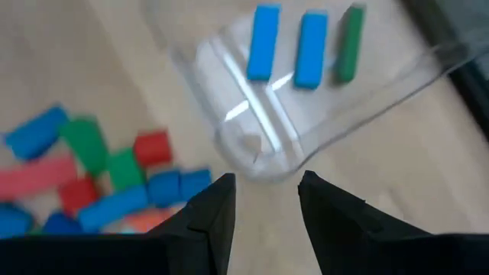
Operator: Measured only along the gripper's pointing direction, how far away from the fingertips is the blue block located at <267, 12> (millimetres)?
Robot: 177 millimetres
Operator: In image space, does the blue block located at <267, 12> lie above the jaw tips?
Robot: yes
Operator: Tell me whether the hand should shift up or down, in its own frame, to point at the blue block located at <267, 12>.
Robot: up
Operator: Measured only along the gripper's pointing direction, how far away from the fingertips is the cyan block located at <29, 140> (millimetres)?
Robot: 136 millimetres
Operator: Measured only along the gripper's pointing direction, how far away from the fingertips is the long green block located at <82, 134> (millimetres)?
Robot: 140 millimetres
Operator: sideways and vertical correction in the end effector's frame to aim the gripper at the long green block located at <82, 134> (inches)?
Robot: left 7.0 inches, then down 1.1 inches
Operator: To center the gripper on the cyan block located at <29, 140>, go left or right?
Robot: left
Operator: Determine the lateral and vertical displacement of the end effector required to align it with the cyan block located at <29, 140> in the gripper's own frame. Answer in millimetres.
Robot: left 231 millimetres, then down 34 millimetres
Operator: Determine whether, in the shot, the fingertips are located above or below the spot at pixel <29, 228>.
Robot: above
